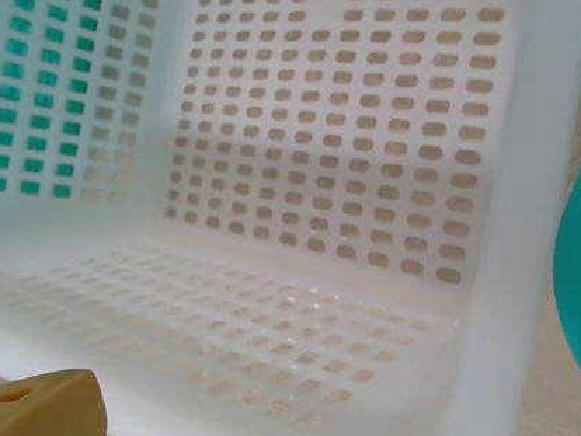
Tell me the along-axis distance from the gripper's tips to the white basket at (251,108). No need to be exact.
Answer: For the fingertips to be even with the white basket at (251,108), the arm must advance 19 cm.
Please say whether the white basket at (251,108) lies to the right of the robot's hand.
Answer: No
